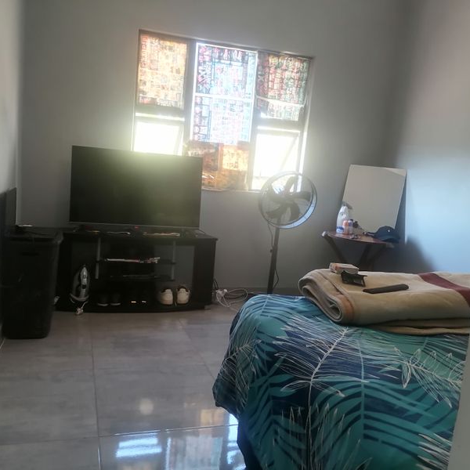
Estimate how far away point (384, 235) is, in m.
3.756
